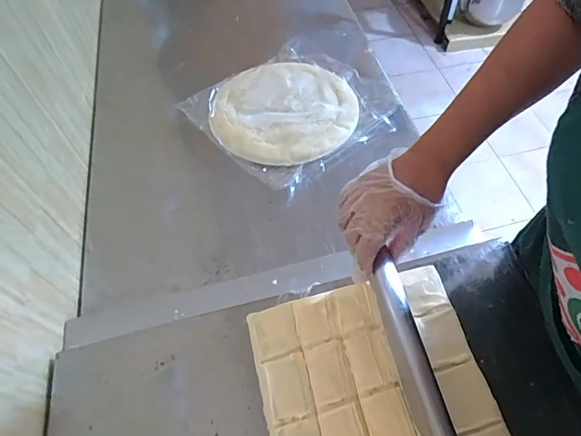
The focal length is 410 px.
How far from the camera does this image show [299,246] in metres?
0.63

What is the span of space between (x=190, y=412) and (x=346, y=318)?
199 mm

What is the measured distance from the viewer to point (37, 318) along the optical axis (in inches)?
20.37

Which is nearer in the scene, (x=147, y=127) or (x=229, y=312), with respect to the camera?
(x=229, y=312)

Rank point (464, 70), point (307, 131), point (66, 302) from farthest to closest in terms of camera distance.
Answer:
1. point (464, 70)
2. point (307, 131)
3. point (66, 302)

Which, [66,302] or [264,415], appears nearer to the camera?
[264,415]

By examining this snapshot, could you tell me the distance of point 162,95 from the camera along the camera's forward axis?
3.411 feet

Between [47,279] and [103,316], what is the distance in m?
0.08

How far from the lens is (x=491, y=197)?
1606 millimetres

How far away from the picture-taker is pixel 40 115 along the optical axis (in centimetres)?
61.5

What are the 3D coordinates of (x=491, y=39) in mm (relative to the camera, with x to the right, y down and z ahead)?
(1065, -951, 1992)

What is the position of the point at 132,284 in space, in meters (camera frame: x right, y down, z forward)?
(-0.227, 0.095, 0.632)

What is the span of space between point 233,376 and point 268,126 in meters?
0.43

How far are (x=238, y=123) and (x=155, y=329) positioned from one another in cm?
39.5

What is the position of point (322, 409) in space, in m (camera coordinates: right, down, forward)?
(0.036, 0.206, 0.456)

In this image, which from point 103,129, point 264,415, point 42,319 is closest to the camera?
point 264,415

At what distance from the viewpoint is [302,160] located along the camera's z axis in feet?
2.34

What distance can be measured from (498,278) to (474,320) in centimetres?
6.8

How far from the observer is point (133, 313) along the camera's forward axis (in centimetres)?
57.9

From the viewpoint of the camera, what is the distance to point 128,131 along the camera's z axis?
93.2 centimetres

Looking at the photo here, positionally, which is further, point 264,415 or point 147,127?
point 147,127

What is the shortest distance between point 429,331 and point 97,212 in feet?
1.86

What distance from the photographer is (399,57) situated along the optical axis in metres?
2.03
